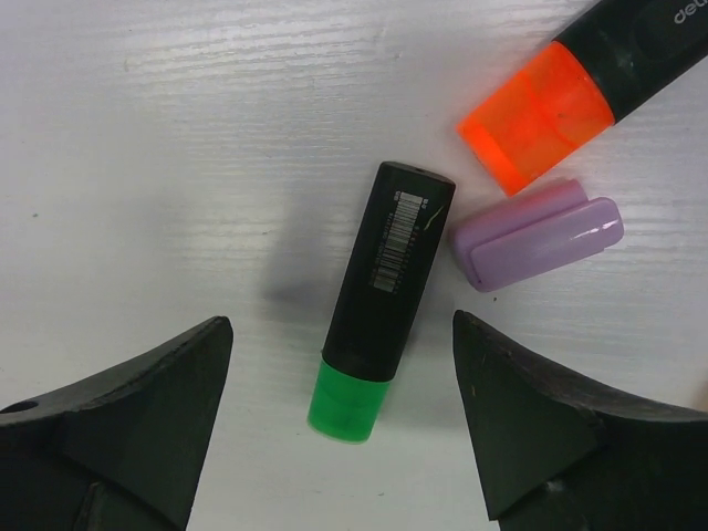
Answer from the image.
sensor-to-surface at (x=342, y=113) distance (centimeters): 13.3
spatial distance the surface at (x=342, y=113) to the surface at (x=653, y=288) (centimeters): 11.4
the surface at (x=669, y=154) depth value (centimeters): 12.4
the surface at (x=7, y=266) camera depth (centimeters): 17.8
